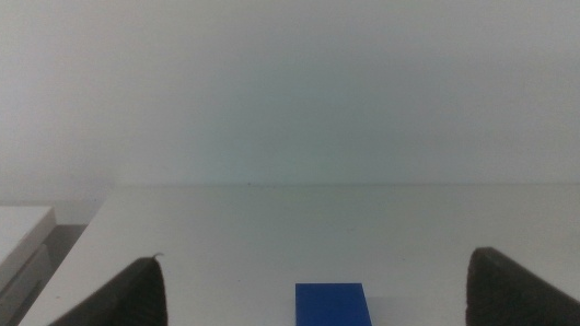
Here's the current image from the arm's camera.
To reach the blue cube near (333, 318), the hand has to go right.
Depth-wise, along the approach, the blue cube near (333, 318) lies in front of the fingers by 171 millimetres.
